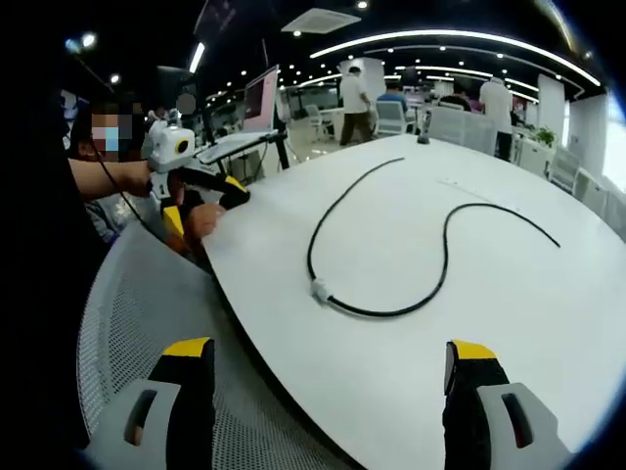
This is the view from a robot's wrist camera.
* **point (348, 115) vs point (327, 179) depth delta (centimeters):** 262
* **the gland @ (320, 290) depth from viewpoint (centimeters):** 26
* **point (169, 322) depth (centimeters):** 20
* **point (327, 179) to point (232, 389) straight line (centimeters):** 54
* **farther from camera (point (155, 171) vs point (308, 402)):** point (155, 171)
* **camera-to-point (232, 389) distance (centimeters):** 18
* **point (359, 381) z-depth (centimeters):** 17
